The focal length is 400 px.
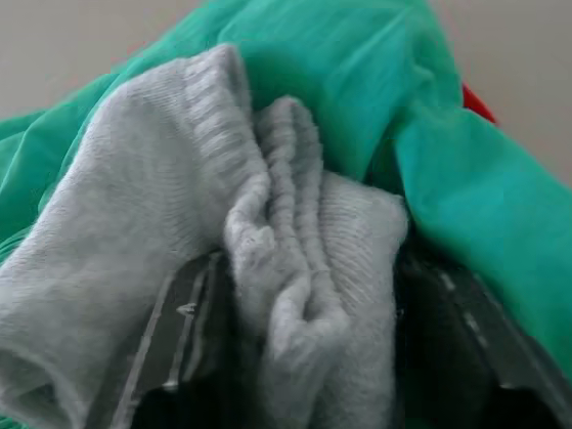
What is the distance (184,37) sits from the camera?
0.369 ft

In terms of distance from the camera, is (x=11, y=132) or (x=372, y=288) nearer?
(x=372, y=288)

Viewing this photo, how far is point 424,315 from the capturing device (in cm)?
7.5

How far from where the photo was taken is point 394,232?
82 mm

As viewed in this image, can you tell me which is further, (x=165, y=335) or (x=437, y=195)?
(x=437, y=195)

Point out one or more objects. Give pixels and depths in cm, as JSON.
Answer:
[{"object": "socks", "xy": [245, 282], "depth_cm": 6.9}]

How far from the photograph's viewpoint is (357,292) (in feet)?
0.235

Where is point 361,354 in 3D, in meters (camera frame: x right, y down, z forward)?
(0.013, 0.024, 0.068)

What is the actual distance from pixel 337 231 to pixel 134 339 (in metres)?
0.041

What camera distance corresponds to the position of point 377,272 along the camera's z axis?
0.245ft

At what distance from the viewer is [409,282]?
8.0cm

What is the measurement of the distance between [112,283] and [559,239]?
0.086 meters

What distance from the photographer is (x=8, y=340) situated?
0.062m

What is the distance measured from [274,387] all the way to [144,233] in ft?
0.134

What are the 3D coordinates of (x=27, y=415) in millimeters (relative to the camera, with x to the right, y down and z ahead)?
(-46, 35, 68)

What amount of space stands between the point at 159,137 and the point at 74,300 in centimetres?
3.7

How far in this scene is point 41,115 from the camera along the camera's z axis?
0.125m

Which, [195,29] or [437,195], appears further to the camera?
[195,29]
